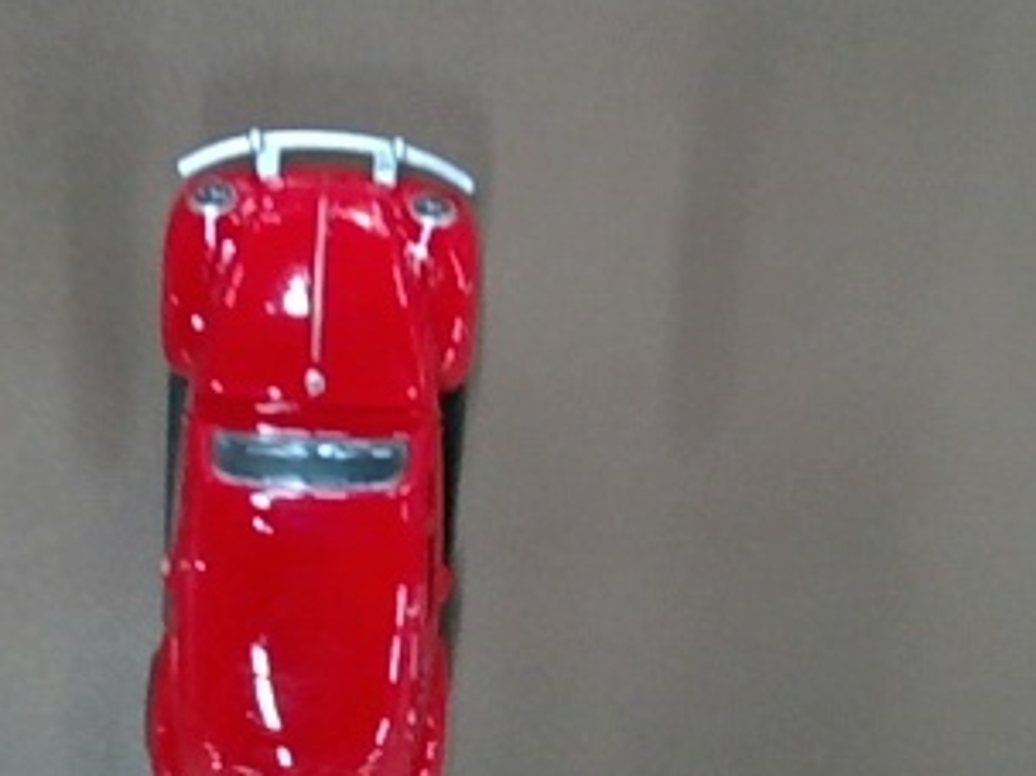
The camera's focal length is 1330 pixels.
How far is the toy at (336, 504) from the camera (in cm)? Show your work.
True size ~ 4.0 cm
Opposite edges: (165, 499), (452, 508)
Size in pixels = sqrt((452 - 165)**2 + (508 - 499)**2) = 287 px
Depth = focal length * true size / size in pixels = 1330 * 4.0 / 287 = 18.5 cm
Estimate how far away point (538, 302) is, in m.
0.209
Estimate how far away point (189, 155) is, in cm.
20.3
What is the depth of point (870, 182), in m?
0.207
